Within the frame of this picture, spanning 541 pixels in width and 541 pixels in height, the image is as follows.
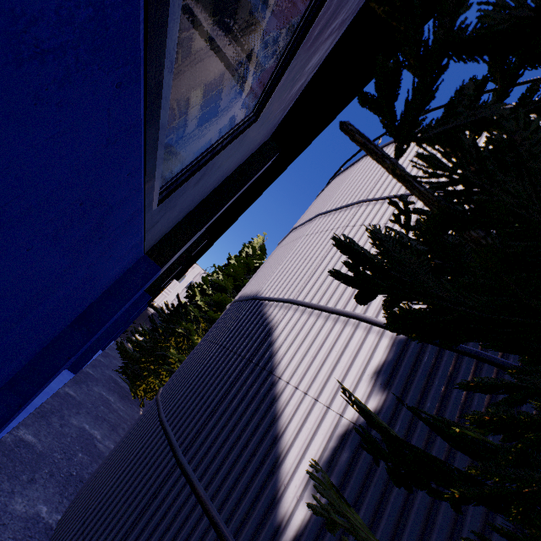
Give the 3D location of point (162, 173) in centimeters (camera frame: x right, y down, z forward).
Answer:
(-140, -126, 352)

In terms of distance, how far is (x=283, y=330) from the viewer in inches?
189

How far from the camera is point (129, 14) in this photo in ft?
3.96

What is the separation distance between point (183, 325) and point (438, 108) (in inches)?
640

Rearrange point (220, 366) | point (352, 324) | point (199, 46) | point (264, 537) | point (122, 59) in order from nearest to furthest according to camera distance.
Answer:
point (122, 59), point (199, 46), point (264, 537), point (352, 324), point (220, 366)

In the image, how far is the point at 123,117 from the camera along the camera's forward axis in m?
1.74

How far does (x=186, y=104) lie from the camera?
102 inches

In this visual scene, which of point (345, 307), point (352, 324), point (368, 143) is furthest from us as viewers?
point (345, 307)

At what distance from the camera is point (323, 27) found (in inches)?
149

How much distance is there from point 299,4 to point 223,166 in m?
3.15

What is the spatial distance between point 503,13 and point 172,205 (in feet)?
15.8

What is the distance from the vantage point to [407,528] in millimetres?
2426

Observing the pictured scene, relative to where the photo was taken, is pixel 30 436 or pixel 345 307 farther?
pixel 30 436

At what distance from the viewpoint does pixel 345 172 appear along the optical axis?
9.41 metres

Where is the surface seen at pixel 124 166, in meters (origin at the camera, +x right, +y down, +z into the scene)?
(-1.21, -0.86, 2.24)

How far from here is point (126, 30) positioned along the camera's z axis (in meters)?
1.25

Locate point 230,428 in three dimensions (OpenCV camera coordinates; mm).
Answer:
(-590, 2316, 3975)

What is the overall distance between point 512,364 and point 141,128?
421 cm

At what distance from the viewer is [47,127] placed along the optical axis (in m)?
1.32

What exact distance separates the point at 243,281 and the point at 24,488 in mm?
16034

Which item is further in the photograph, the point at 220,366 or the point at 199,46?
the point at 220,366

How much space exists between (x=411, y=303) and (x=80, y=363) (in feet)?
54.0

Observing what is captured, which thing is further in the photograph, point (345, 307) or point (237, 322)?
point (237, 322)
